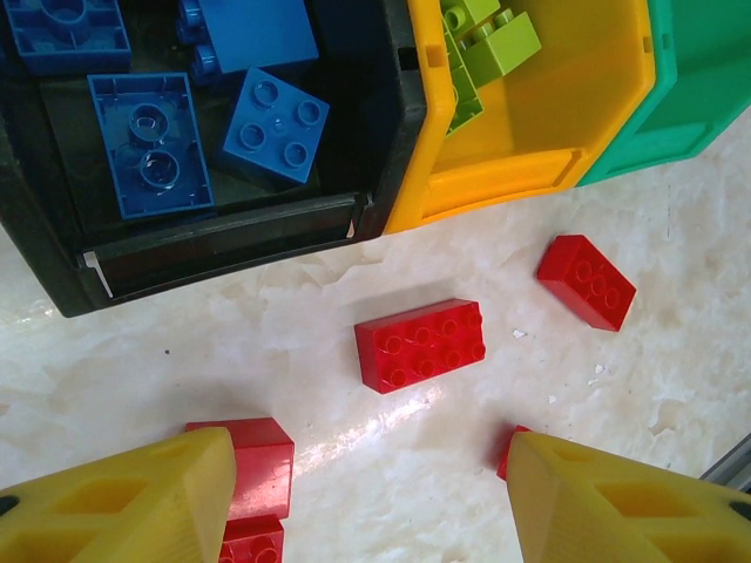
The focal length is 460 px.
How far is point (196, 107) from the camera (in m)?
0.187
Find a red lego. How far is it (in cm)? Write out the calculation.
Pixel: (411, 346)
Edges: (360, 362), (481, 329)
Span in pixels = sqrt((481 - 360)**2 + (362 - 329)**2) = 125 px
Physical span ~ 6.6 cm
Depth = focal length * physical span / span in pixels = 460 * 6.6 / 125 = 24.3 cm
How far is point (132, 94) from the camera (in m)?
0.159
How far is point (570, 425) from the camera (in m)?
0.307
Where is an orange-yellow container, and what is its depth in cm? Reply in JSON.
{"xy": [554, 114], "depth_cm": 23.6}
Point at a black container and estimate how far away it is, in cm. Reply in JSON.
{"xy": [379, 69], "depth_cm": 14.9}
